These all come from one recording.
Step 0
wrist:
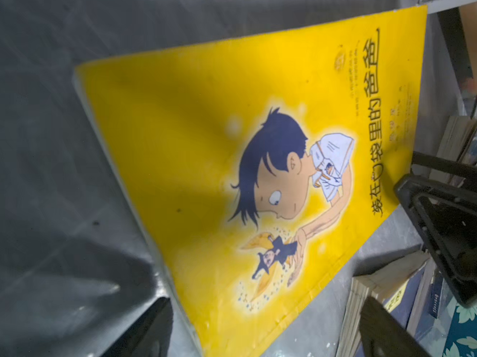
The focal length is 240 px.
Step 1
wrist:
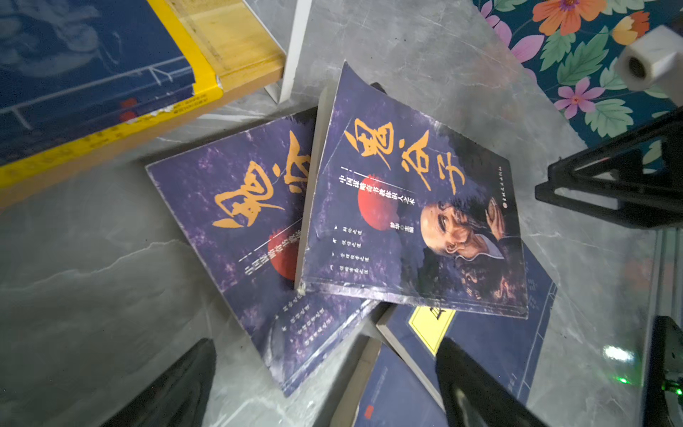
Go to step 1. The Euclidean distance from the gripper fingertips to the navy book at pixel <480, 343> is 17 cm.
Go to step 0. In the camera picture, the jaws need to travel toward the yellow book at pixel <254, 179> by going up.
